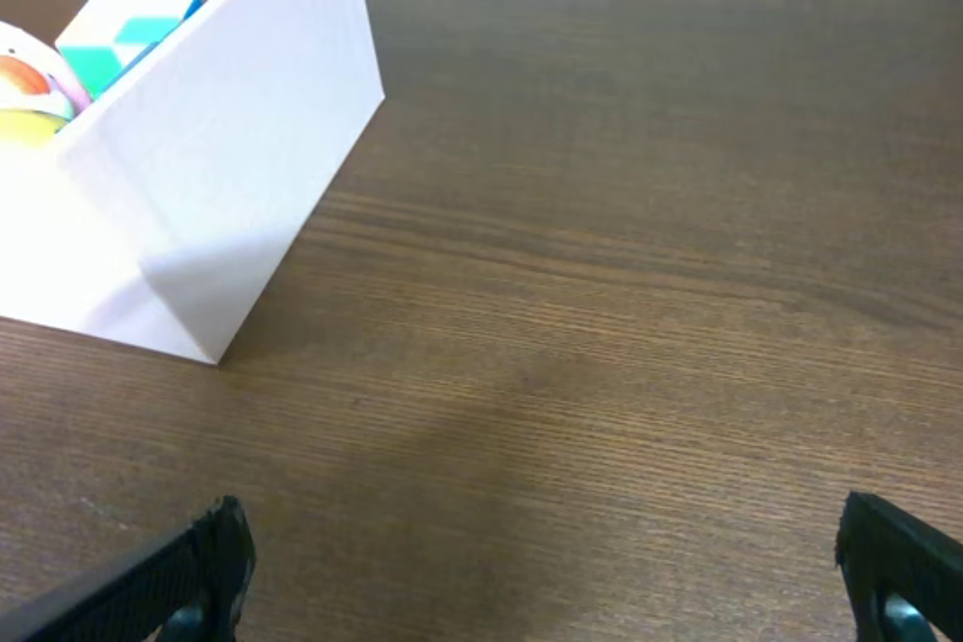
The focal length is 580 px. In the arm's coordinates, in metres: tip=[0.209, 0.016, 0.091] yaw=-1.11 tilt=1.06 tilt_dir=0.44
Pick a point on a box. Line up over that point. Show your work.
Box: at (132, 223)
Where the gripper would land: (516, 628)
Error right in the picture ≈ -0.119 m
Error up in the picture ≈ 0.095 m
Picture right, in the arm's axes = (cos(yaw), sin(yaw)) = (cos(-1.11), sin(-1.11)) = (0.445, -0.896)
Picture up, in the arm's axes = (-sin(yaw), cos(yaw)) = (0.896, 0.445)
Move = error right × picture right + error up × picture up = -0.119 × (0.445, -0.896) + 0.095 × (0.896, 0.445) = (0.032, 0.149) m
Target = tip + move = (0.209, 0.016) + (0.032, 0.149) = (0.241, 0.165) m
Distance to move = √(0.032² + 0.149²) = 0.152 m
Lined up already (within 0.02 m)? 0.152 ≥ 0.02, so no
